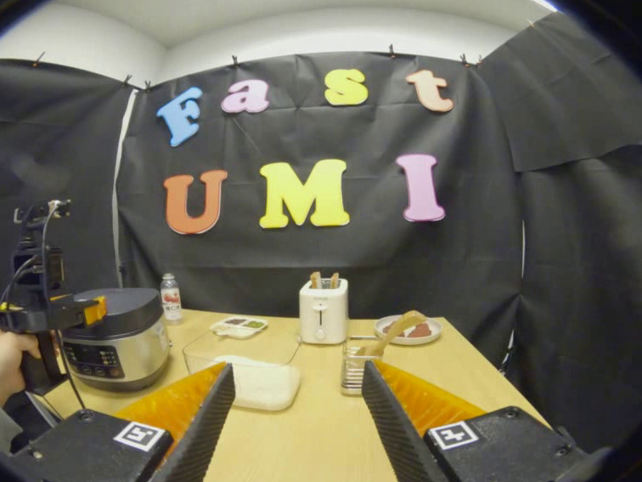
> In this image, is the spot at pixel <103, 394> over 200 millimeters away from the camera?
yes
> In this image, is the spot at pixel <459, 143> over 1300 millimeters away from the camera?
no
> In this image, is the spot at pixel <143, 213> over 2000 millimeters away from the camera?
no
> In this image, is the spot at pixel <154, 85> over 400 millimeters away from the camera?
yes
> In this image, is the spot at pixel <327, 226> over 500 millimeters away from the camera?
yes
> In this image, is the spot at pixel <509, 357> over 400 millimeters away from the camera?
yes
